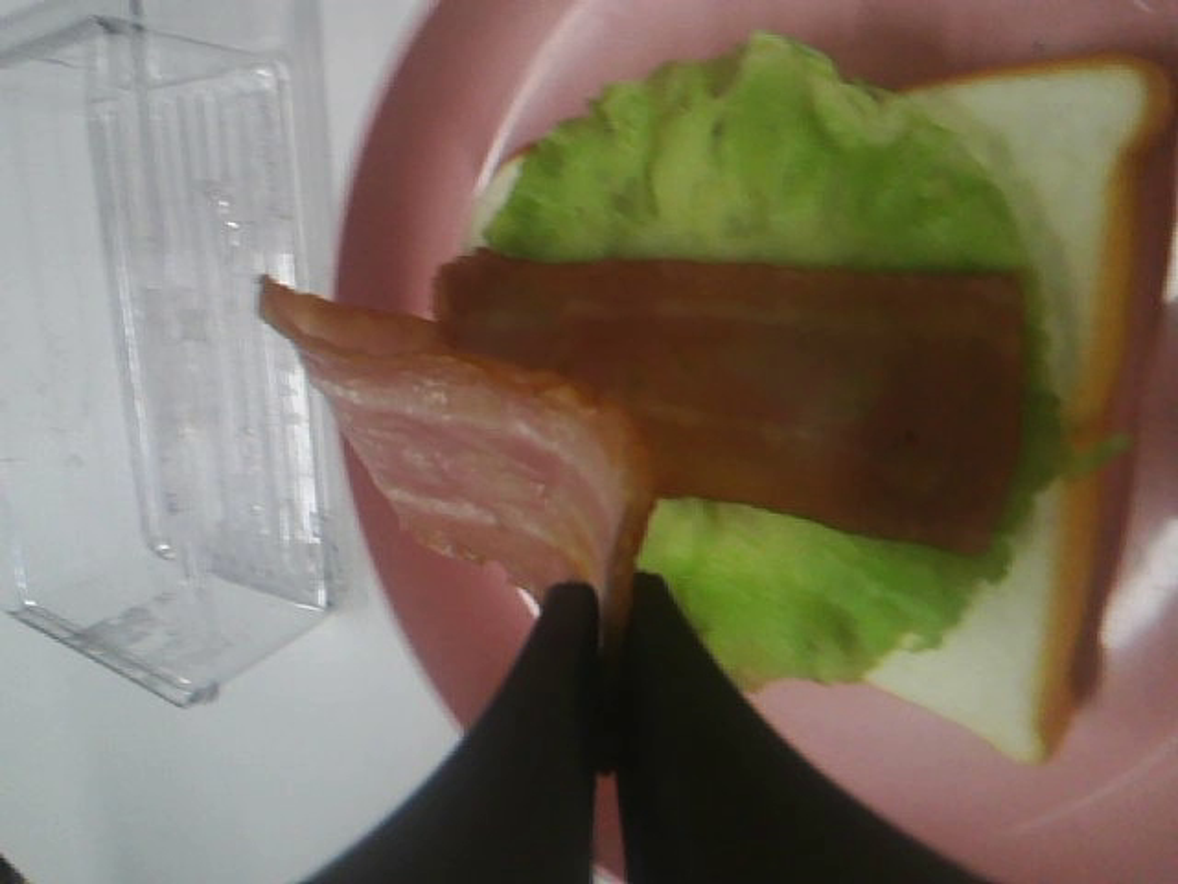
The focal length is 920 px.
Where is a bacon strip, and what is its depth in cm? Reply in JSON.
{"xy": [849, 400], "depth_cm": 14.3}
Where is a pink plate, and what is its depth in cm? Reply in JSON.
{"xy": [497, 69], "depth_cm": 19.7}
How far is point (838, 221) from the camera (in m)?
0.142
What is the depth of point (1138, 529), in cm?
15.0
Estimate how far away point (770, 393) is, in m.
0.151
